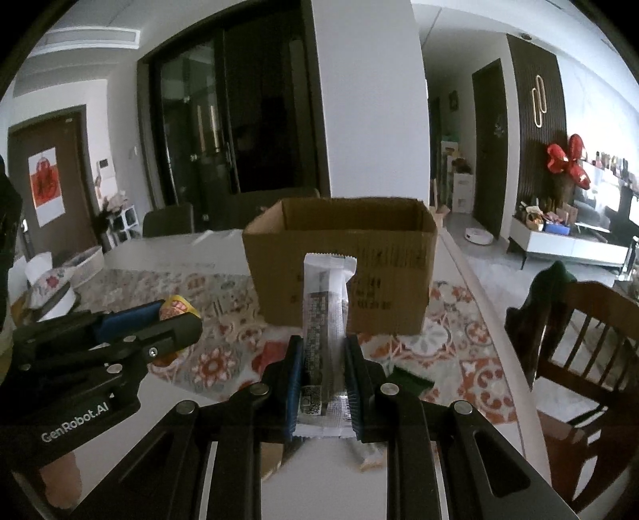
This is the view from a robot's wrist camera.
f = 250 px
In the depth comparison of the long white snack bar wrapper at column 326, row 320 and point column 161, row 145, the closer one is the long white snack bar wrapper at column 326, row 320.
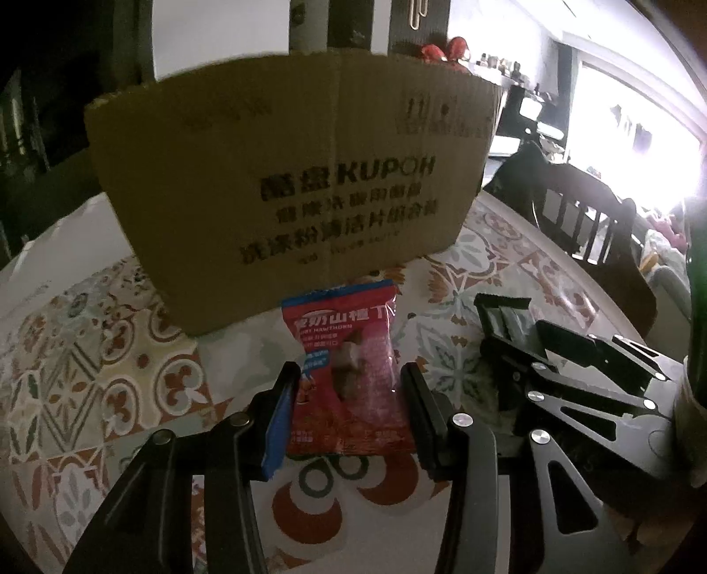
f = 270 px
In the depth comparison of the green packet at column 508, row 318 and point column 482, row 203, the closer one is the green packet at column 508, row 318.
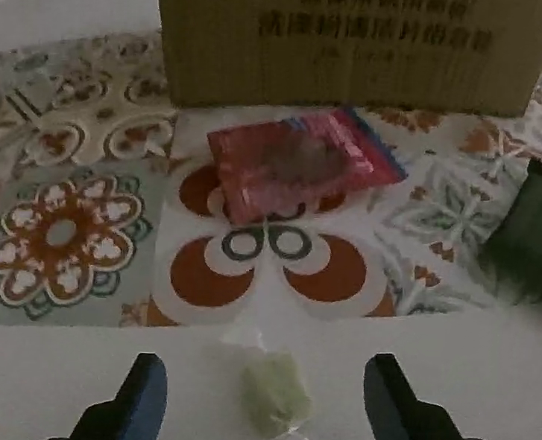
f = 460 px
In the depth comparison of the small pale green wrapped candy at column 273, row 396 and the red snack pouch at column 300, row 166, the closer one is the small pale green wrapped candy.
